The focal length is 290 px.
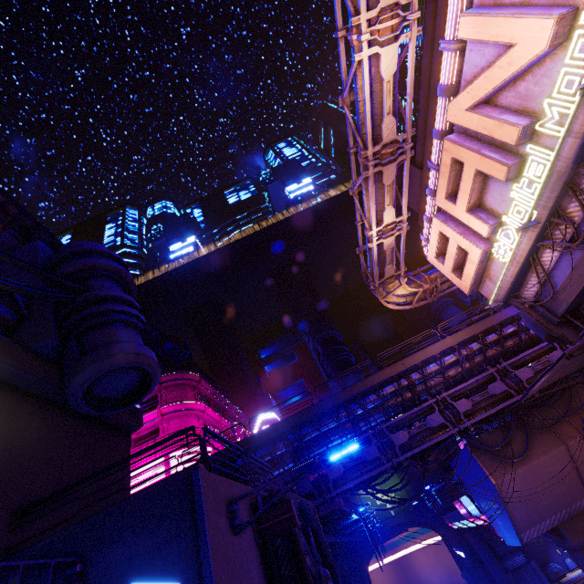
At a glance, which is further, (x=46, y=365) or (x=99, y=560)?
(x=46, y=365)

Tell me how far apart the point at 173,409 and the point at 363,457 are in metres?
26.8

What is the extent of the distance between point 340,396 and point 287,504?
44.9ft

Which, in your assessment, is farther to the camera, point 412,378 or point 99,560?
point 412,378

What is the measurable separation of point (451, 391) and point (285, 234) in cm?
6128

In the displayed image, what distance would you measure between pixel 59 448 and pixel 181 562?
646 cm

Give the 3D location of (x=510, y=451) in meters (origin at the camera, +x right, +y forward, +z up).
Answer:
(15.54, 20.77, -11.32)

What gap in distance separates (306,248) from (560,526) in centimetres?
6413

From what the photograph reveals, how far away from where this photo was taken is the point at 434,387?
21.8 metres

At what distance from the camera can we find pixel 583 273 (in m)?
11.3

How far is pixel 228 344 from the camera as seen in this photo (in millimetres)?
74812

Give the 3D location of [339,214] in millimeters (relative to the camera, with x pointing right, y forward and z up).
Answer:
(12561, 76562, 20217)

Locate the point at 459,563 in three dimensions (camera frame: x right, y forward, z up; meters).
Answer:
(23.92, 41.72, -38.79)

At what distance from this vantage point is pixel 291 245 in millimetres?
75188

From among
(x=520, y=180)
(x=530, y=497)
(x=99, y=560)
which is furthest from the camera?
(x=530, y=497)

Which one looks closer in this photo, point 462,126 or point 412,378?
point 462,126

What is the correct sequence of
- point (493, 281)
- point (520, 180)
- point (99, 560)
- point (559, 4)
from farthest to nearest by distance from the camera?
point (493, 281) > point (520, 180) > point (559, 4) > point (99, 560)

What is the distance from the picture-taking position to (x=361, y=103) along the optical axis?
13.2m

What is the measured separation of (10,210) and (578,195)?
43.6 meters

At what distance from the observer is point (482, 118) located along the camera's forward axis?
10.5m

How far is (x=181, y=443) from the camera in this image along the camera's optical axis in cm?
3288

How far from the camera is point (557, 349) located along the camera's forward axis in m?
21.0

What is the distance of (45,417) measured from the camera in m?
9.02
